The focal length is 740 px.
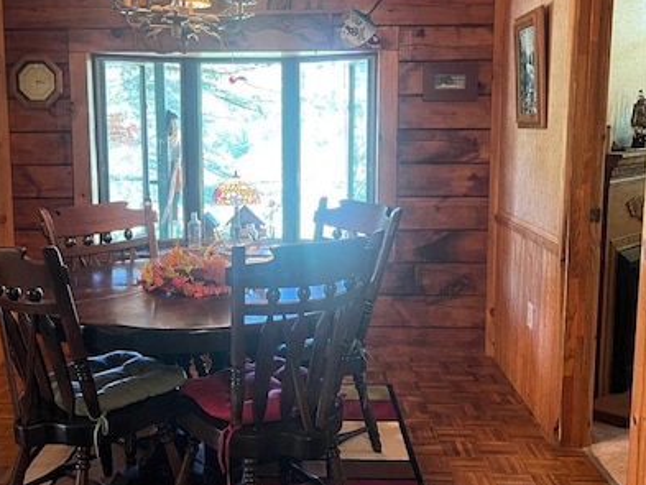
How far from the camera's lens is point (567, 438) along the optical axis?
2.96 metres

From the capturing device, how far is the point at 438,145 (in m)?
3.99

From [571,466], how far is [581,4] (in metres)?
1.70

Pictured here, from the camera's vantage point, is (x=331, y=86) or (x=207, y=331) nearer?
(x=207, y=331)

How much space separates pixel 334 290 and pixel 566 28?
5.34ft

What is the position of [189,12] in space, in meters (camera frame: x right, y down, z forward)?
(-0.45, -0.78, 2.48)

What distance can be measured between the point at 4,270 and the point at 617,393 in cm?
278

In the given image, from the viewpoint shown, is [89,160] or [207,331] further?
[89,160]

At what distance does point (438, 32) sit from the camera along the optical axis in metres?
3.89

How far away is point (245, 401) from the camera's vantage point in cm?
207

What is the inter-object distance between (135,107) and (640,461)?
3.09 m

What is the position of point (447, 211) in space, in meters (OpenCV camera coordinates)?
(0.67, -0.17, 4.05)

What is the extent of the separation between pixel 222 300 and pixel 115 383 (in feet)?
1.35

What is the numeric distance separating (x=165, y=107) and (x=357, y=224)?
170cm

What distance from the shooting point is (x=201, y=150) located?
4303mm

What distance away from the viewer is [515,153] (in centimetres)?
364

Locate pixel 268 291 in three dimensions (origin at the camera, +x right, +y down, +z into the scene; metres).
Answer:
(-0.14, 0.12, 1.88)

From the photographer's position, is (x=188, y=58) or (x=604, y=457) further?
(x=188, y=58)

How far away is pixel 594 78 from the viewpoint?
2.80m

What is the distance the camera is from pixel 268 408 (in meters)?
2.07

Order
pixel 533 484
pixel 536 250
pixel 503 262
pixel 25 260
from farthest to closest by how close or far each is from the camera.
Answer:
pixel 503 262 > pixel 536 250 > pixel 533 484 > pixel 25 260

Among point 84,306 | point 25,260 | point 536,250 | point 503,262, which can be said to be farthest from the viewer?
point 503,262

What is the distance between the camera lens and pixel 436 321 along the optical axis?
4.14m
